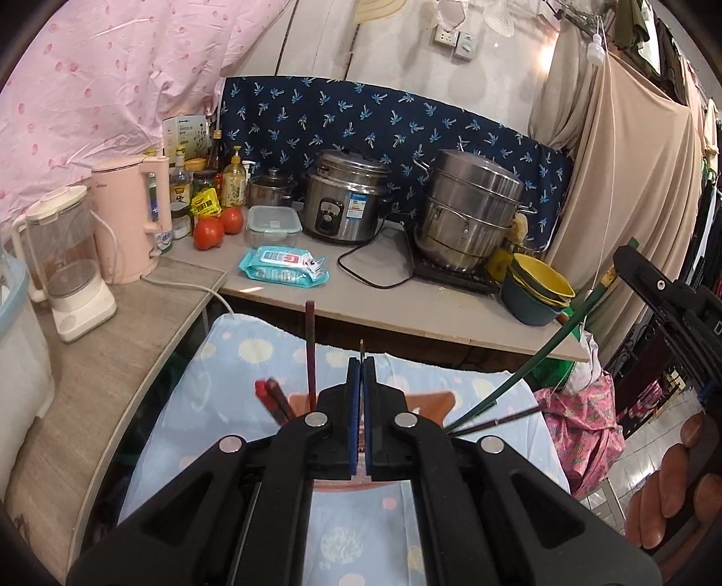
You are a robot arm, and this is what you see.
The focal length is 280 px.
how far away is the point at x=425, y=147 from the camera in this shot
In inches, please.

Approximately 35.3 inches.

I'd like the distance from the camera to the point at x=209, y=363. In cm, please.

Its depth is about 39.2 centimetres.

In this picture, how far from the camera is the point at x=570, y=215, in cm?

Maybe 84.6 centimetres.

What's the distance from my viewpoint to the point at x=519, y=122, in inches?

Somewhere near 35.2 inches.

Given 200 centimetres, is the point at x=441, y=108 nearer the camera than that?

yes

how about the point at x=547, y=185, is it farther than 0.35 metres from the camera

yes

